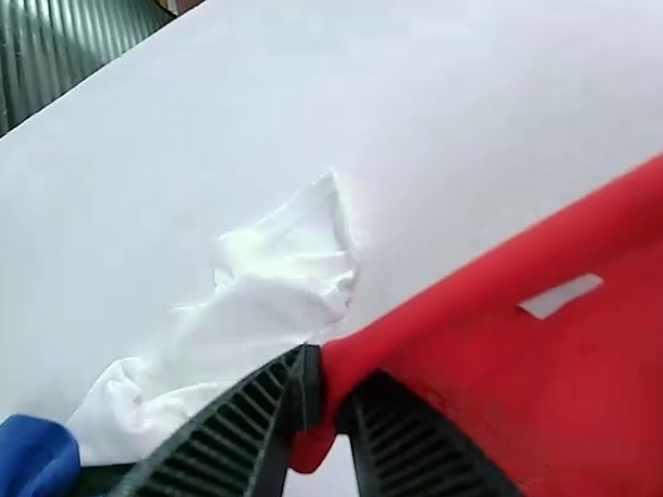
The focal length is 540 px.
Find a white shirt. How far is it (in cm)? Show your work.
Position in the image: (281, 288)
Endpoints: (67, 426), (348, 232)
Size in the image = √((348 − 67)² + (426 − 232)²) = 341 px
Actual size ≈ 20.3 cm
Depth = focal length × actual size / size in the image = 540 × 20.3 / 341 = 32.1 cm
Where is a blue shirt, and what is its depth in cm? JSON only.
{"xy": [17, 479], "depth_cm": 31.5}
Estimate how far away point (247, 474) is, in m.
0.090
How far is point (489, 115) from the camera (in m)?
0.320
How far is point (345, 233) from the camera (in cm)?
33.7
